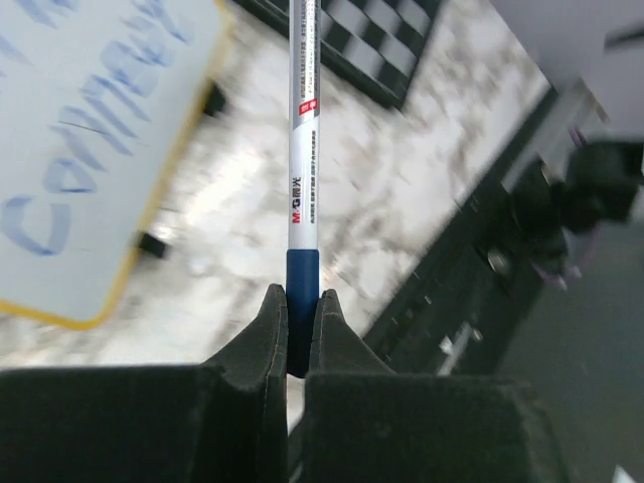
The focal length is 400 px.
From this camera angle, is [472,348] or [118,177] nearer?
[118,177]

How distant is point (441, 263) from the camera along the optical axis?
1.484 feet

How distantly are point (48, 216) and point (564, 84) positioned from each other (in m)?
0.743

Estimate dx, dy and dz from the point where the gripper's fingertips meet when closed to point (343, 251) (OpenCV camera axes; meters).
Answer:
(0.025, -0.014, 0.251)

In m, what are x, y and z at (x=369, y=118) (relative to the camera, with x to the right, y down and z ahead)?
(0.051, -0.146, 0.448)

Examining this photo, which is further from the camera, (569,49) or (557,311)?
(569,49)

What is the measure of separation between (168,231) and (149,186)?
0.156 feet

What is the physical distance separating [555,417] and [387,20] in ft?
1.714

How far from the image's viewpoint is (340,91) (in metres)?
0.438

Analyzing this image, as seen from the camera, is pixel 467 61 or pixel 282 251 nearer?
pixel 282 251

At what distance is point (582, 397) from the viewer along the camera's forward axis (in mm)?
509

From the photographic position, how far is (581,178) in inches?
15.99

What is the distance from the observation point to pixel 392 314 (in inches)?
16.33

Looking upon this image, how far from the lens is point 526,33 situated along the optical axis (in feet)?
2.059

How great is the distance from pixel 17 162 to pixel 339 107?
305 millimetres

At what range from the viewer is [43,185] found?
22.9 centimetres

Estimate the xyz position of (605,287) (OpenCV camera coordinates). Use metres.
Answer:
(0.413, 0.060, 0.574)

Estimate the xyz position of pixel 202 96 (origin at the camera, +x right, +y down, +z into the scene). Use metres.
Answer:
(-0.105, -0.129, 0.337)

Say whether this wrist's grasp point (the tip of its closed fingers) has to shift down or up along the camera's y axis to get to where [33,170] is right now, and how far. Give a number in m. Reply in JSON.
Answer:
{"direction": "up", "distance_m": 0.062}

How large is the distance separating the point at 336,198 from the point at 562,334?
0.361 meters

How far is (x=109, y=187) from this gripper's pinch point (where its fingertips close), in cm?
19.2

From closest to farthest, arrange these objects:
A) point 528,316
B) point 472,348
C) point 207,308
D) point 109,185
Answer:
1. point 109,185
2. point 207,308
3. point 472,348
4. point 528,316

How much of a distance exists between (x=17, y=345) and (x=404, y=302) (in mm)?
335

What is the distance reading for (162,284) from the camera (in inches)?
12.62

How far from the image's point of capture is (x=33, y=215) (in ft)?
0.737

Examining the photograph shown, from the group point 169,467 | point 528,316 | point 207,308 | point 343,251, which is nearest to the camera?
point 169,467

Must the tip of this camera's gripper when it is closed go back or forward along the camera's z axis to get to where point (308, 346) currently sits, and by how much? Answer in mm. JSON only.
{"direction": "back", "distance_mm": 59}
